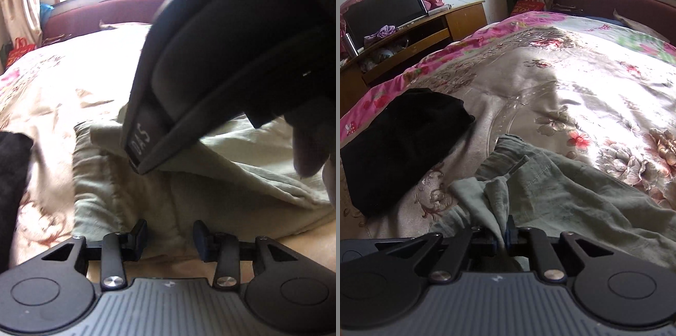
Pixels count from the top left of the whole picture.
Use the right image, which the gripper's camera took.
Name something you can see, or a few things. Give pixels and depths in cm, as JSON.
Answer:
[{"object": "bed", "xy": [589, 85], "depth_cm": 33.6}, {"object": "black garment", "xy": [402, 145], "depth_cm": 27.1}]

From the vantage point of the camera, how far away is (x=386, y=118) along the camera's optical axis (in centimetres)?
31.2

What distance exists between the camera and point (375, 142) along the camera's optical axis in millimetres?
280

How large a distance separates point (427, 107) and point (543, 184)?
0.777 feet

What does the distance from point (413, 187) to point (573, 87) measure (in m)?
0.33

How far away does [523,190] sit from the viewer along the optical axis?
17.1 cm

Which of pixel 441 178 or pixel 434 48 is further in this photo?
pixel 434 48

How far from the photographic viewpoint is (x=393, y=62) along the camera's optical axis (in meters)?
0.84

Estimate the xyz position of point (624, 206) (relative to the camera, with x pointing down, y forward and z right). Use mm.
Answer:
(39, 171, 122)

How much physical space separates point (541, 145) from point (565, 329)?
0.23 meters

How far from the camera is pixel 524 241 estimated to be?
87mm

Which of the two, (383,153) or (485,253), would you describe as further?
(383,153)

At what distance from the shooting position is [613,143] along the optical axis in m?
0.25

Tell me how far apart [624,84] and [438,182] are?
0.42m

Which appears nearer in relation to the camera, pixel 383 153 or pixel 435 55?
pixel 383 153

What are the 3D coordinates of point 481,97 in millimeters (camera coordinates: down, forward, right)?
(-138, 355, -51)

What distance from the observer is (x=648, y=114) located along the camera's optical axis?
0.928ft

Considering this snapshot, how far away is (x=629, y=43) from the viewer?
1.758 feet
